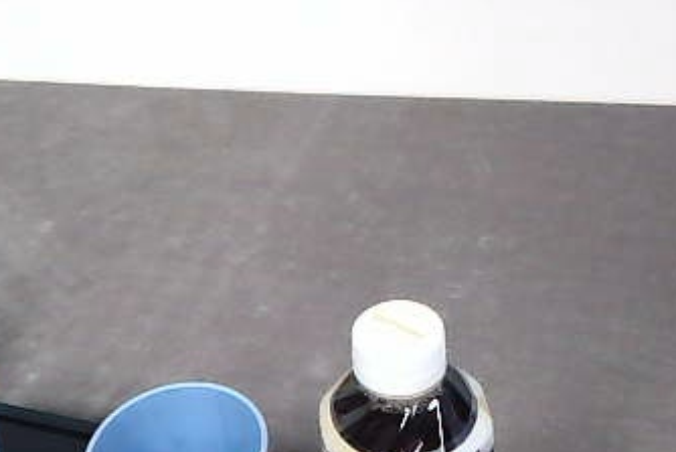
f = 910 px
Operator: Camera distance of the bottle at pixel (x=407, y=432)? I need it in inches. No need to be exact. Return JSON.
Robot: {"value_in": 12}
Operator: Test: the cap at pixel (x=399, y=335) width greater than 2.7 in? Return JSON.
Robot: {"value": false}
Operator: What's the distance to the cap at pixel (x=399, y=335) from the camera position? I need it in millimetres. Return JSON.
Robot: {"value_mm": 296}
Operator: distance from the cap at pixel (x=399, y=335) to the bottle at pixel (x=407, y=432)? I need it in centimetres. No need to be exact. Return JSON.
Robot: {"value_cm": 3}
